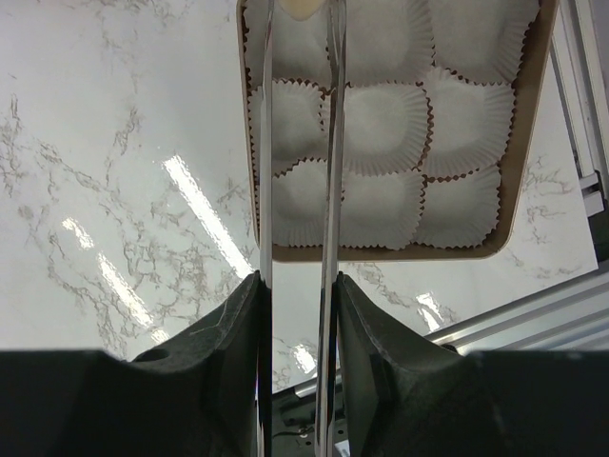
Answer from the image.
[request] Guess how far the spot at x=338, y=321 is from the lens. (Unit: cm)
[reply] Maybe 9.6 centimeters.
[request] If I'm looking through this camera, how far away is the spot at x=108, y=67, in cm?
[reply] The camera is 27.5 centimeters from the spot at x=108, y=67.
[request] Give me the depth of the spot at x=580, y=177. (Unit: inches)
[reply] About 12.9 inches.
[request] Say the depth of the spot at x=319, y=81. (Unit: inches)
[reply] The spot at x=319, y=81 sits about 9.9 inches away.
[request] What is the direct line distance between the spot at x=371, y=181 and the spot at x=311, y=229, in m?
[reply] About 0.061 meters apart.
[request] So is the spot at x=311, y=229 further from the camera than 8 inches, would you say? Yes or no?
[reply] Yes.
